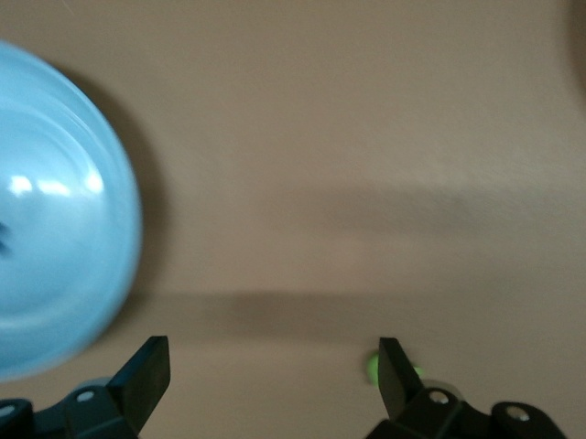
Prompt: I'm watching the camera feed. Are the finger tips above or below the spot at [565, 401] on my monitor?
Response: Above.

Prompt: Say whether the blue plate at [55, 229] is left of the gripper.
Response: Yes.

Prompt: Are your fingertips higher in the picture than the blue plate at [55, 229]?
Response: No.

